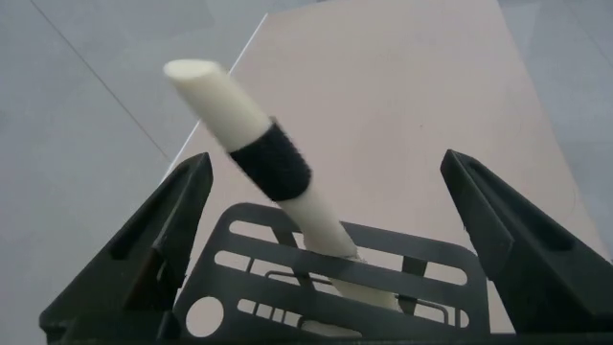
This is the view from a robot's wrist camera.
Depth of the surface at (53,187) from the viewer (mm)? 375 mm.
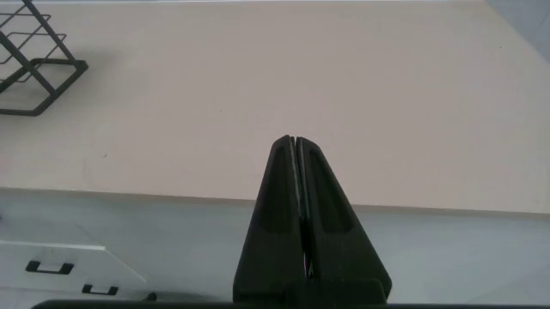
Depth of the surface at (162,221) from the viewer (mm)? 412 mm.
